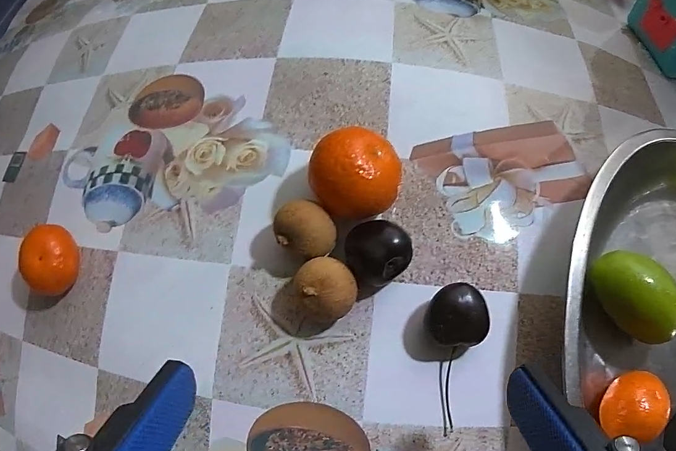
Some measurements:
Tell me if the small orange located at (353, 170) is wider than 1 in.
Yes

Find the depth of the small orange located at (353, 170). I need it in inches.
5.7 in

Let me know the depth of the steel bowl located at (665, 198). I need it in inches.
6.7 in

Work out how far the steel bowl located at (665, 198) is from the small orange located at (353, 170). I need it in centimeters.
19.6 cm

